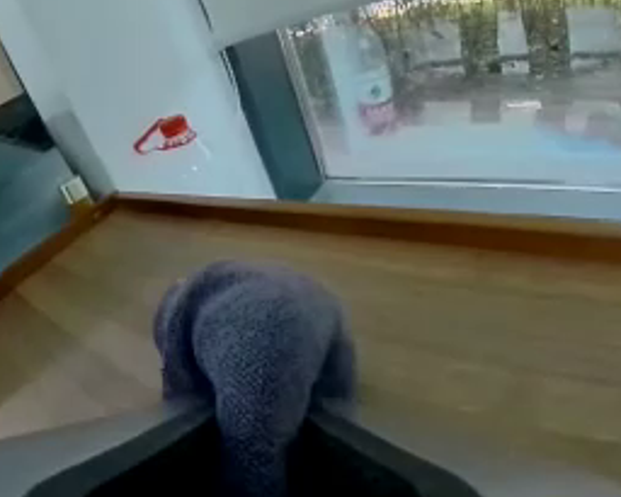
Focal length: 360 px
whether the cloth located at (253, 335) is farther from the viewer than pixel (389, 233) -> No.
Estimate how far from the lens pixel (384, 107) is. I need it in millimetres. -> 695 mm.
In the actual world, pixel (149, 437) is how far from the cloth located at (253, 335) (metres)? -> 0.035 m.
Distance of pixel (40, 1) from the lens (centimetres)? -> 25.9 cm.
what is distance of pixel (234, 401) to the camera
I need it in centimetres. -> 8.7 cm.
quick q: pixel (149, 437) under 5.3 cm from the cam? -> No.
